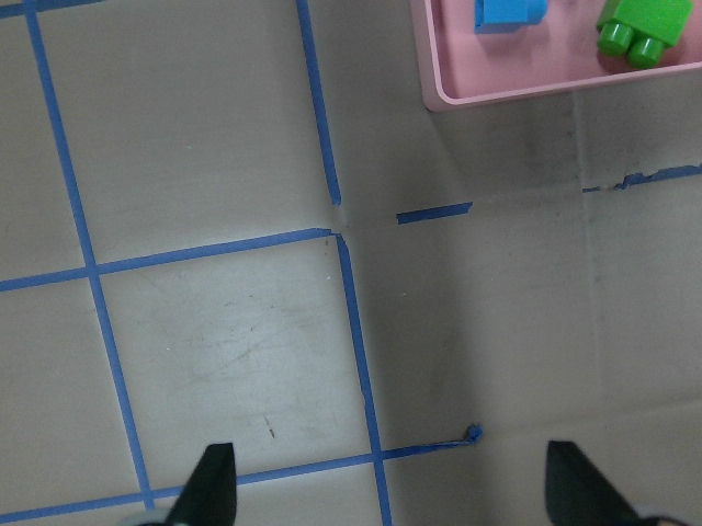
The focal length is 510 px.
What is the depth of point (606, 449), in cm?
53.5
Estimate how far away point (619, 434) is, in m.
0.53
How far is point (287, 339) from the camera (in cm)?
50.5
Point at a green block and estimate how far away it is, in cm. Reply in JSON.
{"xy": [637, 27], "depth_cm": 43.6}
